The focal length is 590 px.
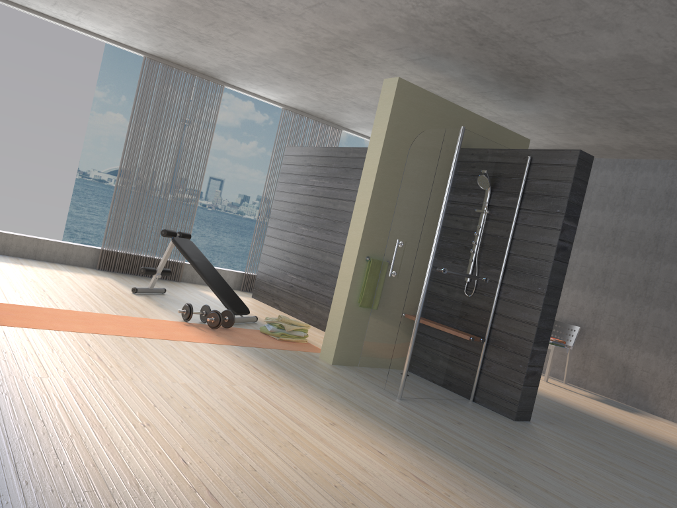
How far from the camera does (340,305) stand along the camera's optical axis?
5.06 meters

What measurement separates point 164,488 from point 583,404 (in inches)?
192

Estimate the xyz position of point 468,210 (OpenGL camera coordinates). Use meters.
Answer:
(0.99, 0.33, -4.47)

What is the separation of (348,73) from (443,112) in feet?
4.26

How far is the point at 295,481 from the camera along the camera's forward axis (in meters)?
2.54

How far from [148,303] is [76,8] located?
3.14m

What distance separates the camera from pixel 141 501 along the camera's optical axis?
2.08 m

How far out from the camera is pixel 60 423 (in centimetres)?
257

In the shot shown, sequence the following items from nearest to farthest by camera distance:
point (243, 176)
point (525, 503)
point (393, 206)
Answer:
point (525, 503), point (393, 206), point (243, 176)

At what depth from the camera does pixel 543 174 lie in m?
4.70

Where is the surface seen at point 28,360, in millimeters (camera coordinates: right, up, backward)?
(-1750, -599, -3312)

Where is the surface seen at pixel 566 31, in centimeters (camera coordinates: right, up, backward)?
(153, 149, -394)

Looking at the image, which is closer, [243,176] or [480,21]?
[480,21]

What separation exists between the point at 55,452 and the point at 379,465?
4.90ft

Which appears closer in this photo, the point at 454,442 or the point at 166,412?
the point at 166,412

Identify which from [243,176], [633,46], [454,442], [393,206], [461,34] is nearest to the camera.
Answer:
[454,442]

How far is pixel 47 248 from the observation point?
7.06m

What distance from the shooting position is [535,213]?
4697 millimetres

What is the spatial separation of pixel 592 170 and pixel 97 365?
620cm

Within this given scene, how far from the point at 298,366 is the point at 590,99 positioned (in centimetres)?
344

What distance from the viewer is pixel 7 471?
6.79ft

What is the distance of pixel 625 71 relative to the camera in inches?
173

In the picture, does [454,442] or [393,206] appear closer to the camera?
[454,442]
